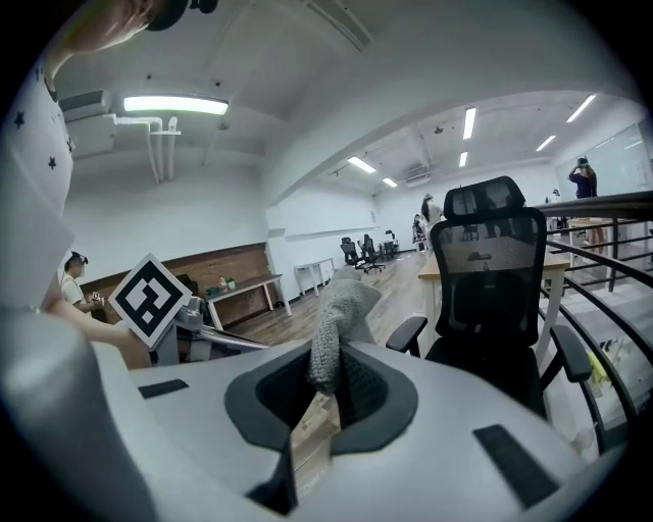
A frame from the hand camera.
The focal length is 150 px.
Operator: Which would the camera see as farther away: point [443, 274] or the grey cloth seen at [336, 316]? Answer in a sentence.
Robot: Given point [443, 274] and the grey cloth seen at [336, 316], the farther one from the lens is point [443, 274].
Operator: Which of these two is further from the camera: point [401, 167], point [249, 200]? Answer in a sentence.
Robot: For point [401, 167] versus point [249, 200], the deeper object is point [401, 167].
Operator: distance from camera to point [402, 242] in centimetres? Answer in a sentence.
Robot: The camera's distance to point [402, 242] comes out to 590 cm.
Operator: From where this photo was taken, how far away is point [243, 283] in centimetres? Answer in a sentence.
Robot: Point [243, 283] appears at a camera distance of 231 cm.
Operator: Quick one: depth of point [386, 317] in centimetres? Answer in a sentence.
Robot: In this image, the depth of point [386, 317] is roughly 180 cm.
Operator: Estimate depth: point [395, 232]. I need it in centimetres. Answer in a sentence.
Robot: The range from the camera to point [395, 232] is 594 cm.
